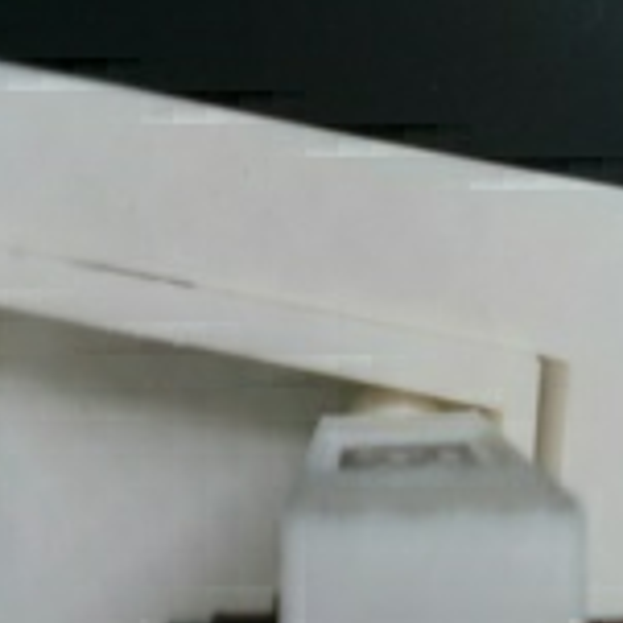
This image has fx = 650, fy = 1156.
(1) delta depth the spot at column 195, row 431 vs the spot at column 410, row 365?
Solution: 1.3 inches
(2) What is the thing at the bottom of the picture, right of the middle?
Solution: A light grey, block-shaped object
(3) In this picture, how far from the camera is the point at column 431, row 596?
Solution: 2.6 inches
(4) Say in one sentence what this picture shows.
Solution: A blurry close-up of a pale, frame-like structure with a light grey block-shaped object in front of it and a dark area behind.
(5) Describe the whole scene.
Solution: A wide off-white band slants down from left to right across the view, with a dark, nearly black area above it. Below the band is a pale, shadowed surface, and a light grey block with a darker recessed patch near its top stands in the foreground. The image is blurry, so fine details are hard to make out.
